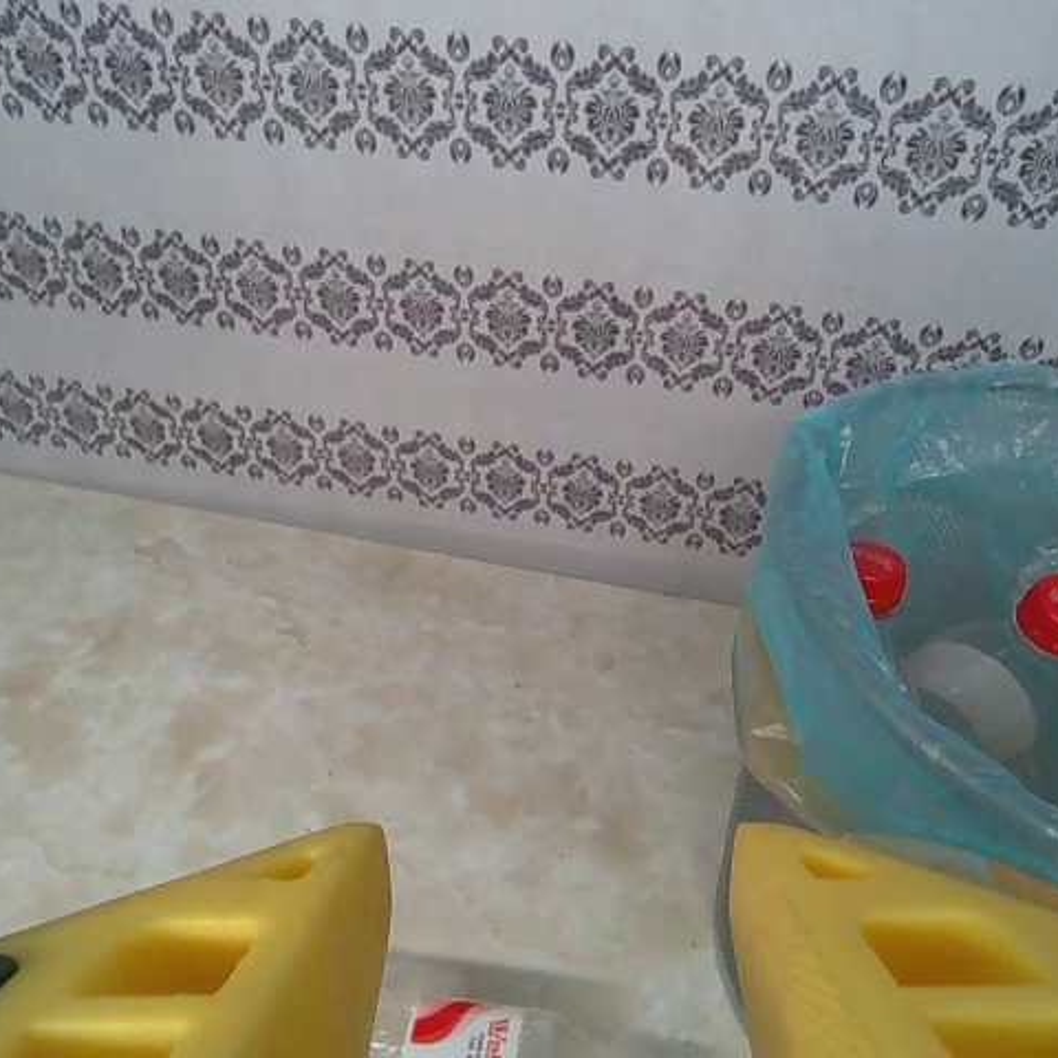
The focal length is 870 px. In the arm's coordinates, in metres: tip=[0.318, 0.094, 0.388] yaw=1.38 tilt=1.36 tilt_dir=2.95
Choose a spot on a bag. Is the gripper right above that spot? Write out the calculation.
Bag: at (823, 508)
Where the gripper would land: below the picture
Offset right in the picture: about 0.095 m
Offset up in the picture: about 0.193 m
Picture right, in the arm's axes = (cos(yaw), sin(yaw)) = (cos(1.38), sin(1.38)) = (0.190, 0.982)
Picture up, in the arm's axes = (-sin(yaw), cos(yaw)) = (-0.982, 0.190)
Move = offset right * picture right + offset up * picture up = 0.095 * (0.190, 0.982) + 0.193 * (-0.982, 0.190) = (-0.171, 0.130) m
Goal = tip + move = (0.318, 0.094) + (-0.171, 0.130) = (0.147, 0.224) m
Distance to move = sqrt((-0.171)^2 + 0.130^2) = 0.215 m
Lined up (within 0.02 m)? 0.215 >= 0.02, so no
